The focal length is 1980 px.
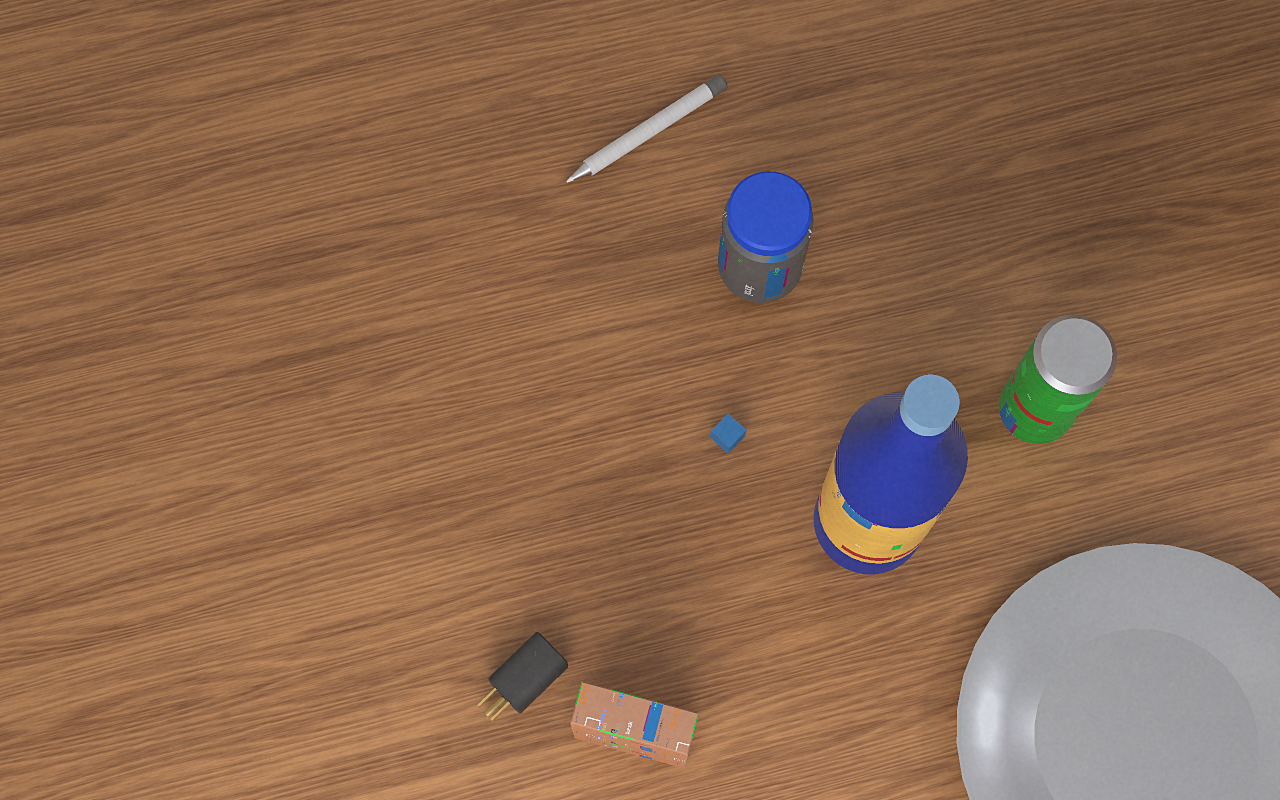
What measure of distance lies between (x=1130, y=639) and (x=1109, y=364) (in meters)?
0.204

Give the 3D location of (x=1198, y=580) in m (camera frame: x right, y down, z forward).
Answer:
(0.375, 0.121, 1.326)

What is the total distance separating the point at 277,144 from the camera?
142.9 centimetres

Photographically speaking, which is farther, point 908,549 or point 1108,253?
point 1108,253

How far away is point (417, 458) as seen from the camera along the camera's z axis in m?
1.366

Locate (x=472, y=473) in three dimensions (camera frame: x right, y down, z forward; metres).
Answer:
(-0.116, 0.051, 1.363)

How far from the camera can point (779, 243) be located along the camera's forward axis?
4.242 ft

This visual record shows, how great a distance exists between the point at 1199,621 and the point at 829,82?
463 mm

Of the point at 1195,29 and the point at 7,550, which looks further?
the point at 1195,29

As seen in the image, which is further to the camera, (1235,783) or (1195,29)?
(1195,29)

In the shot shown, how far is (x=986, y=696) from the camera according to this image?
4.282ft

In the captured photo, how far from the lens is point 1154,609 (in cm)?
133.0

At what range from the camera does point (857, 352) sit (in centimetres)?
138.7

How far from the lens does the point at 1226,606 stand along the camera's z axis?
4.343 feet

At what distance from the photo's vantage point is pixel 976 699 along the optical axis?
51.26 inches

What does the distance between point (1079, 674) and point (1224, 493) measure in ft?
0.543

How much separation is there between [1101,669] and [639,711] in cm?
32.4

